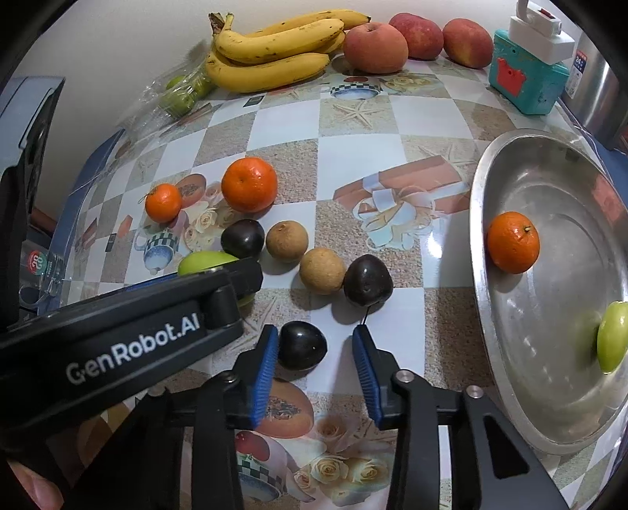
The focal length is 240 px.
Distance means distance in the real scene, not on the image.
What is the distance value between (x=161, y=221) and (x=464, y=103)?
12.37 inches

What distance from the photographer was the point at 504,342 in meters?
0.104

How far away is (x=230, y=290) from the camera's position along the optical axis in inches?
2.46

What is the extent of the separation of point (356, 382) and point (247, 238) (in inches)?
4.21

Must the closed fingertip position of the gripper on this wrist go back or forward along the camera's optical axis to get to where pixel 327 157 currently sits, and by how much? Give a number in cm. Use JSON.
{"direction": "forward", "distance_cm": 4.1}

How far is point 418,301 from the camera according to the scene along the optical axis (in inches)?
5.05

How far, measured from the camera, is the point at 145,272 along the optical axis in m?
0.188

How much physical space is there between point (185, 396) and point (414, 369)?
0.114m

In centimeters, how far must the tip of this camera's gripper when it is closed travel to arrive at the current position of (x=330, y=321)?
1.4

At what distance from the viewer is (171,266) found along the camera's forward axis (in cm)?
18.0

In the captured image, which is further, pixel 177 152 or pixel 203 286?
pixel 177 152

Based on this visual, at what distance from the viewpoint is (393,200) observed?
14.9 cm

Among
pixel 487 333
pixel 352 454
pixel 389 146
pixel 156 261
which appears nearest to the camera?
pixel 487 333

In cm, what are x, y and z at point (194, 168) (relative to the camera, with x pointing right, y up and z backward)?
(-12.1, 10.4, -21.0)

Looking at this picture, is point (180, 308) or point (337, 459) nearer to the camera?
point (180, 308)

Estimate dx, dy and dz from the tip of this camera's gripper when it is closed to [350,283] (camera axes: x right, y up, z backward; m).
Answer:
(0.018, 0.030, 0.007)

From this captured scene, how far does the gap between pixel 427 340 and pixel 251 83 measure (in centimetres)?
30.8

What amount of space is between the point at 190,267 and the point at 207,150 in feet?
0.500

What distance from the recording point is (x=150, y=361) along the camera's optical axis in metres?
0.040

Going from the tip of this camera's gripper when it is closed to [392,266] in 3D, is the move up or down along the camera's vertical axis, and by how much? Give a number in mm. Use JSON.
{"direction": "up", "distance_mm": 39}

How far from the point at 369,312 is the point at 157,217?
0.191m

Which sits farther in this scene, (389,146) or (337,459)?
(389,146)

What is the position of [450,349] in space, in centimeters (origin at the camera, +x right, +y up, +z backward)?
(7.8, -4.5, -11.6)

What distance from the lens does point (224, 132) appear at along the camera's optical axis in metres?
0.214

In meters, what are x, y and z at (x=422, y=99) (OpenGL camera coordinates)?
(0.106, 0.165, -0.171)

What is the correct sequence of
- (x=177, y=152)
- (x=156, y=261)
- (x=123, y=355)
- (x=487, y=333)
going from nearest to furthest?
1. (x=123, y=355)
2. (x=487, y=333)
3. (x=156, y=261)
4. (x=177, y=152)

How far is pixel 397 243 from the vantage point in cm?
14.1
